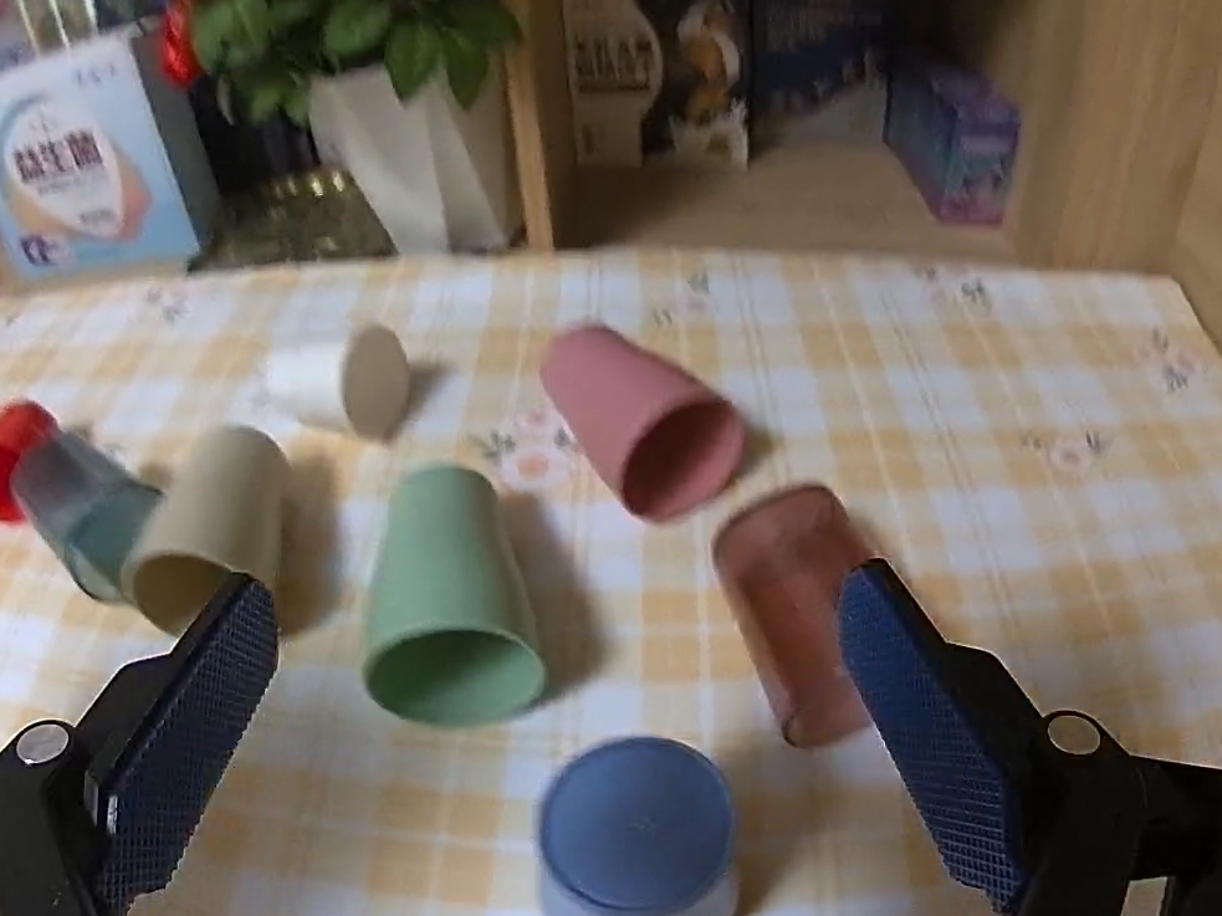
Q: With fingers that open to 4 centimetres, is the green cup near (453, 600) too wide for the gripper to close around it?
A: Yes
Q: Taking the blue cup near (639, 849) as the starting point, is the green cup near (453, 600) up or down in the frame?
A: Up
Q: Tell me whether the blue cup near (639, 849) has to head closer to the camera or farther from the camera to reach the green cup near (453, 600).
A: Farther
Q: If the green cup near (453, 600) stays put, which way does the blue cup near (639, 849) go to reach it, right or left?
A: Left
